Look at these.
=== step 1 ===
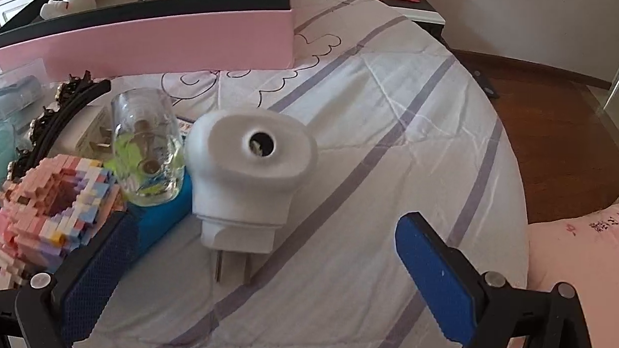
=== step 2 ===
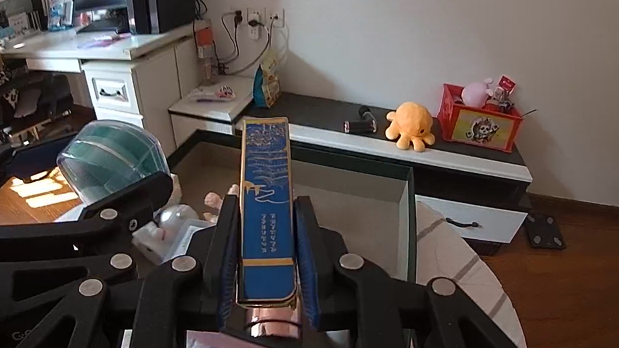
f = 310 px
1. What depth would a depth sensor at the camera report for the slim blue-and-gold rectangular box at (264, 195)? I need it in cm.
10.6
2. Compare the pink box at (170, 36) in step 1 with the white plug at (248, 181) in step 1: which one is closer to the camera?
white plug
